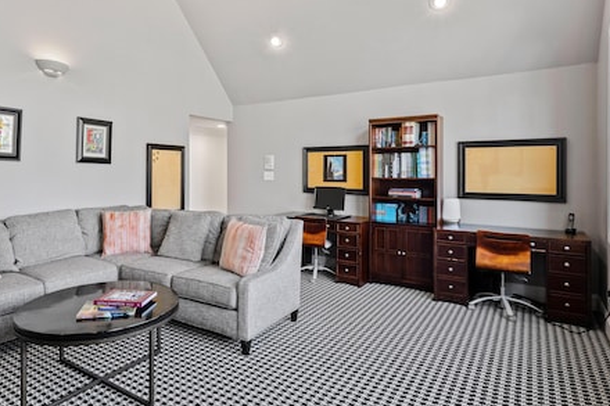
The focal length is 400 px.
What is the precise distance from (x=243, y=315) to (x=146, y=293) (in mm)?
757

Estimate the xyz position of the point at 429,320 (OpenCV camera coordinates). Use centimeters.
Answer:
(109, 105, 388)

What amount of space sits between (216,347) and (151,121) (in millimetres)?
3148

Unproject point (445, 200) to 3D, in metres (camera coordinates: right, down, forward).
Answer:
(1.57, -0.05, 4.81)

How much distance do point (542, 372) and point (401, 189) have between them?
8.33 feet

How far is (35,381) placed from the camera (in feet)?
8.03

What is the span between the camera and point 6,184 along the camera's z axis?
3534mm

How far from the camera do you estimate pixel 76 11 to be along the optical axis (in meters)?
3.95

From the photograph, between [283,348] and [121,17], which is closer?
[283,348]

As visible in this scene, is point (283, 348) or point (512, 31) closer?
point (283, 348)

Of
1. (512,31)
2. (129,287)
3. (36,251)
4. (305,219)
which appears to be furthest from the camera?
(305,219)

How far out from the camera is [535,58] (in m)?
4.35

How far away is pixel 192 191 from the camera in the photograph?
325 inches

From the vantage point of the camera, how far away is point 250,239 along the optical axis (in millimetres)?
3382

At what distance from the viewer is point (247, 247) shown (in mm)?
3360

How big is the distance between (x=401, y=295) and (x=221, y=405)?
2739 millimetres

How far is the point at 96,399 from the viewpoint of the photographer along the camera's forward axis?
2.32 metres

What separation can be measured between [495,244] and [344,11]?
2.87 metres

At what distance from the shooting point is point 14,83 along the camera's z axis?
139 inches

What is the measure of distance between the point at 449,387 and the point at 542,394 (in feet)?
1.72

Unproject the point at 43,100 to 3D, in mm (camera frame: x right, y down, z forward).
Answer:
(-2688, -1054, 3807)

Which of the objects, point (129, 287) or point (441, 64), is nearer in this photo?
point (129, 287)

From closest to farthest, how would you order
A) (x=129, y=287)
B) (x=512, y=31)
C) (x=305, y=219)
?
(x=129, y=287) → (x=512, y=31) → (x=305, y=219)
